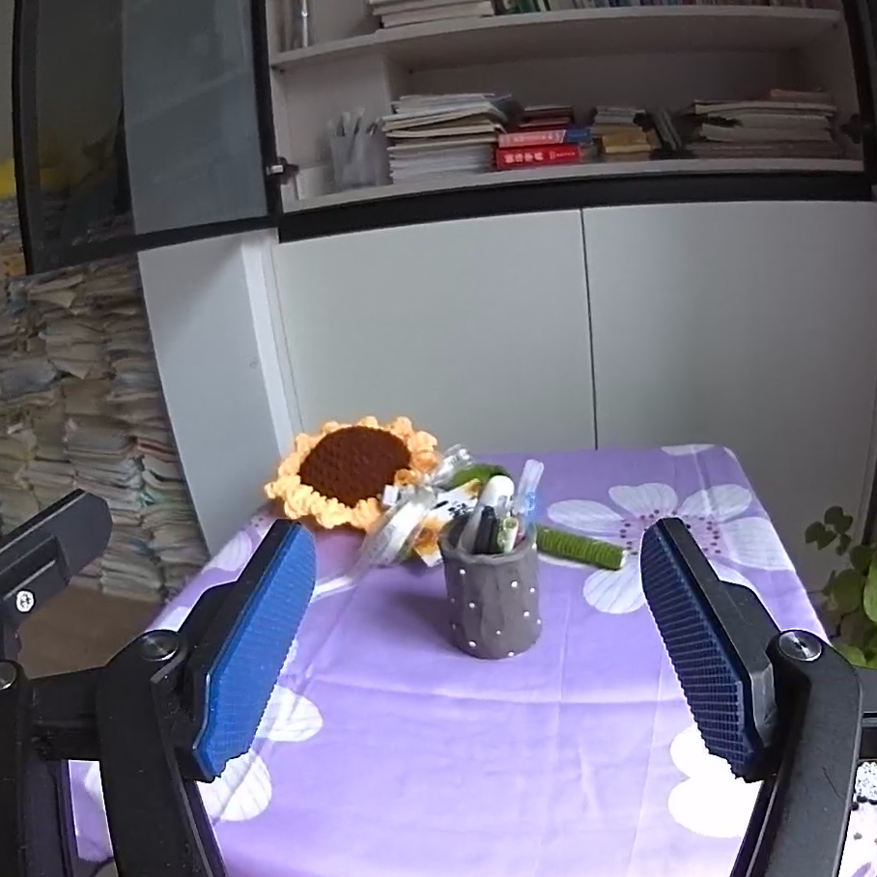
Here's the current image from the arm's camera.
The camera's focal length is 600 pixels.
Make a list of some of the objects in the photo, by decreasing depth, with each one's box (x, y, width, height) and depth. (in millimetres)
paper stack: [381, 94, 139, 89]; 935 mm
paper stack: [689, 90, 155, 68]; 900 mm
red book: [495, 144, 86, 25]; 883 mm
crochet sunflower: [265, 416, 173, 115]; 634 mm
gray pen holder: [441, 540, 100, 119]; 406 mm

